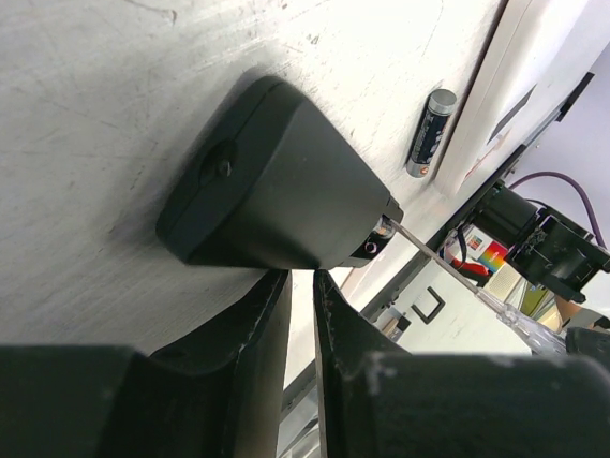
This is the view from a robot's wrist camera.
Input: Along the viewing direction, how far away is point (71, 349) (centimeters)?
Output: Approximately 3.5 cm.
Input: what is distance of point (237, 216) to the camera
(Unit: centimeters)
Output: Roughly 7.8 cm from the viewpoint.
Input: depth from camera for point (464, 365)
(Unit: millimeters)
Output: It's roughly 33 mm from the lens.
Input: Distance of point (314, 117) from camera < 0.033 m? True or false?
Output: false
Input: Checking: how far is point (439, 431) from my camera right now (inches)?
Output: It's about 1.2 in away.
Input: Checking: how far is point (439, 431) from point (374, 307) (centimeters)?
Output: My estimate is 41.2 cm.
